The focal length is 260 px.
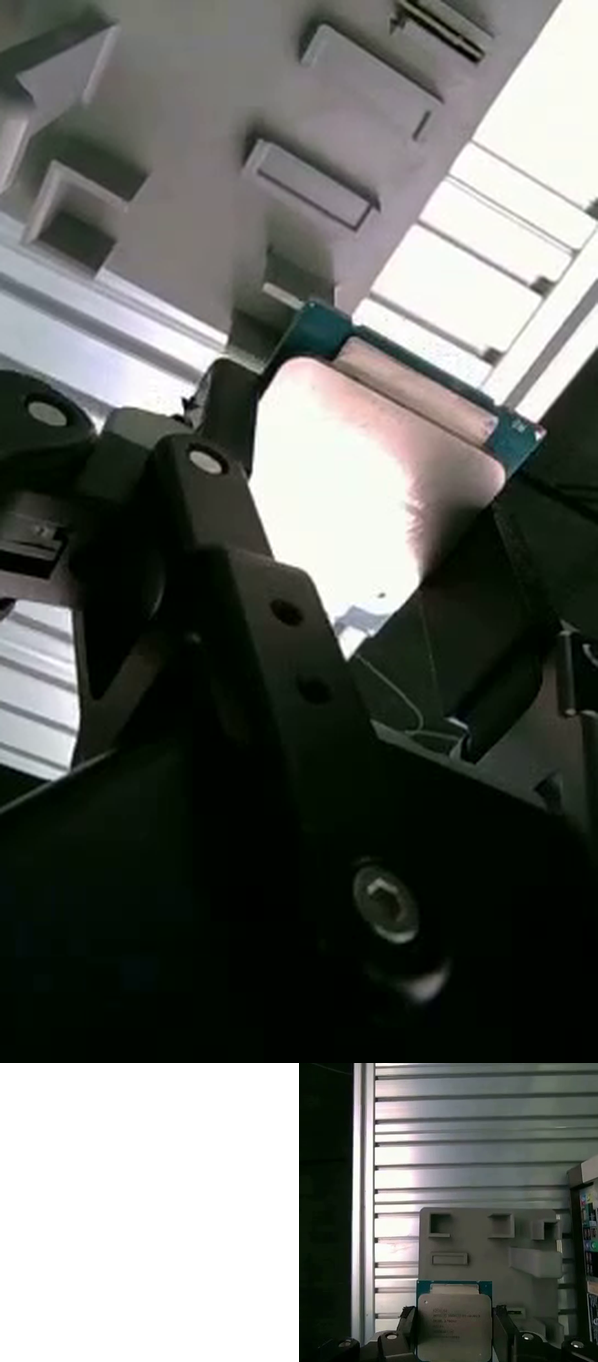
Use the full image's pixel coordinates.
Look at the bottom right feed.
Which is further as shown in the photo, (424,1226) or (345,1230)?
(345,1230)

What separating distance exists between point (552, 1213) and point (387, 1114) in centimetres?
31.9

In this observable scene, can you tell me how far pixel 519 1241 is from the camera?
418mm

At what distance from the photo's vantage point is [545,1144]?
1.449ft

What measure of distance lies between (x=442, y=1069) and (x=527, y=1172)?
0.748 ft

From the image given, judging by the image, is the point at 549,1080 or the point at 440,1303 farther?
the point at 549,1080

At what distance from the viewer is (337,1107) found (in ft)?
4.241

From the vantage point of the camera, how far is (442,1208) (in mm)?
409

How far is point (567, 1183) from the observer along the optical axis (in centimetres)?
43.6

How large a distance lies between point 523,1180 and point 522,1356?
1.201 feet

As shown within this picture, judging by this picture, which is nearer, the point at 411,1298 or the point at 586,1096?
the point at 411,1298

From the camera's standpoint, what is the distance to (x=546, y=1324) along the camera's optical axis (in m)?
0.396

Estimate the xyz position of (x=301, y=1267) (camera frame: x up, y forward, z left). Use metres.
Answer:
(-0.264, 1.215, 0.703)

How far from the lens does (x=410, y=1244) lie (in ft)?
1.378

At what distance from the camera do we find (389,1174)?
1.415 ft

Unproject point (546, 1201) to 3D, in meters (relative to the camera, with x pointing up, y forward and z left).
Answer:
(0.018, 0.433, -0.159)

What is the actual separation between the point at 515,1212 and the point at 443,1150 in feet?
0.510
